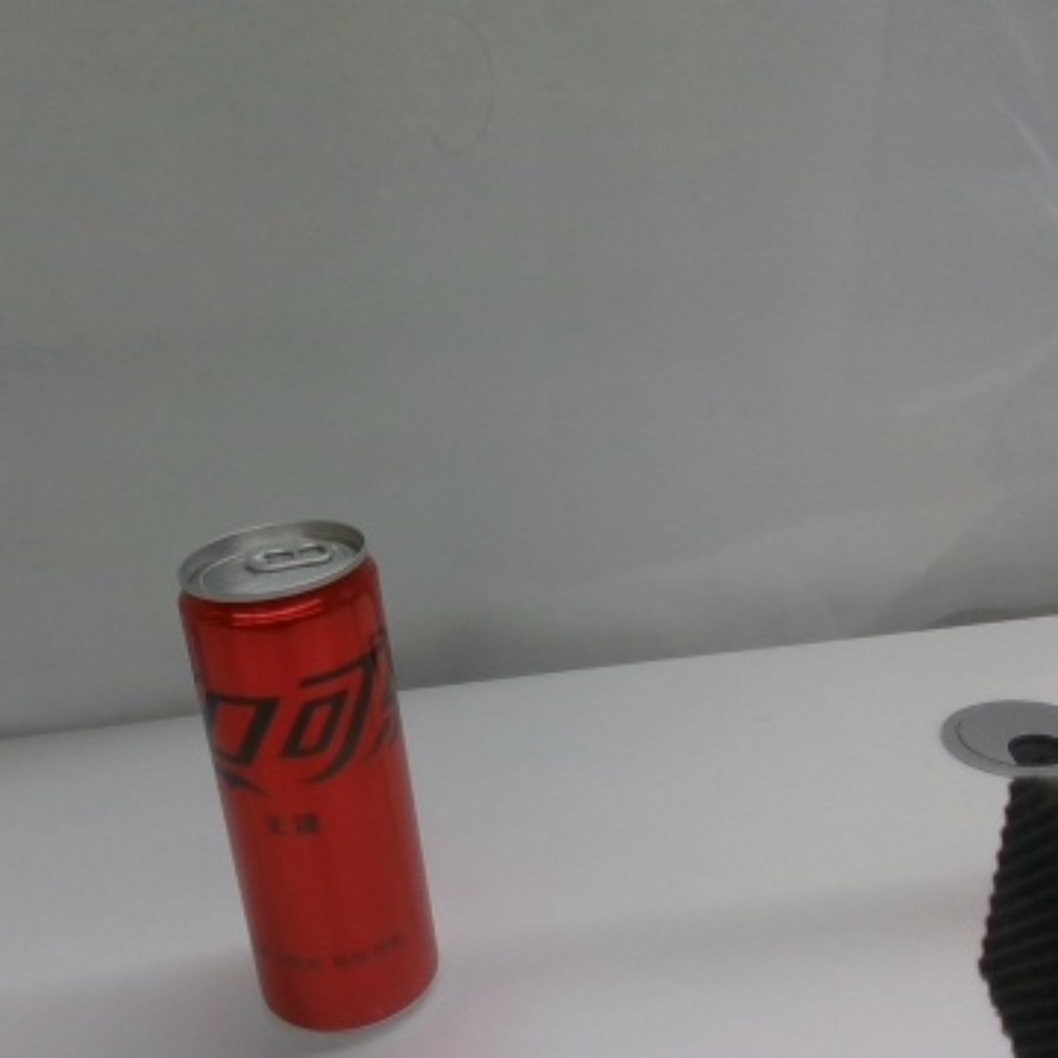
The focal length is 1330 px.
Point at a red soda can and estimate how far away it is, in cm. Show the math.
Position in the image: (277, 603)
Opposite edges: (223, 794), (404, 758)
Span in pixels = sqrt((404 - 223)^2 + (794 - 758)^2) = 185 px
Real span: about 5.2 cm
Distance from the camera = focal length * real span / span in pixels = 1330 * 5.2 / 185 = 37.4 cm
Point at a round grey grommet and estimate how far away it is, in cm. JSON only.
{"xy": [1003, 736], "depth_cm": 50.0}
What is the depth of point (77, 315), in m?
0.56
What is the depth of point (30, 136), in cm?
53.8
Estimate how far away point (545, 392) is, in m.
0.59
